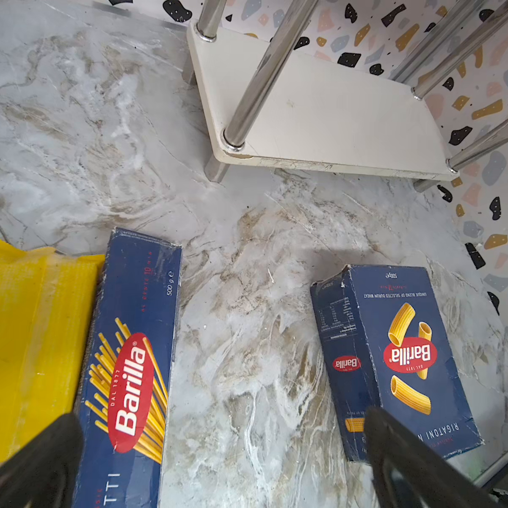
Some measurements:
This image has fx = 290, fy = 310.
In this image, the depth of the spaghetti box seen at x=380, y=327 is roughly 0.313 m.
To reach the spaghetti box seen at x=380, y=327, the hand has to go right.
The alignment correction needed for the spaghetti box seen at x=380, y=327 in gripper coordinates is 0.171 m right and 0.111 m down.
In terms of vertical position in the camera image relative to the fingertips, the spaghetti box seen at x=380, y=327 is further up.
